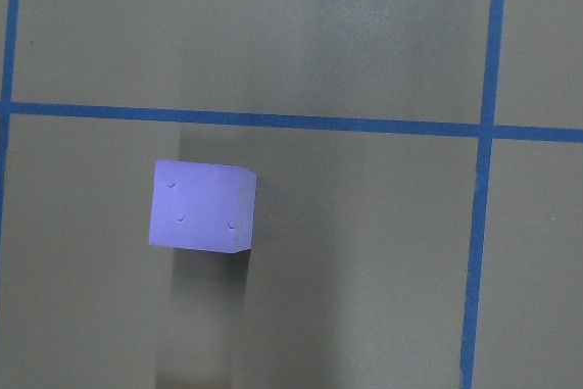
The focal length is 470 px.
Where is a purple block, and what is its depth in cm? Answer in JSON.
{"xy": [202, 202], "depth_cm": 32.6}
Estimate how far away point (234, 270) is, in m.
0.385
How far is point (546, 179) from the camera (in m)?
0.354
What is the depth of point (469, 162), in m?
0.361
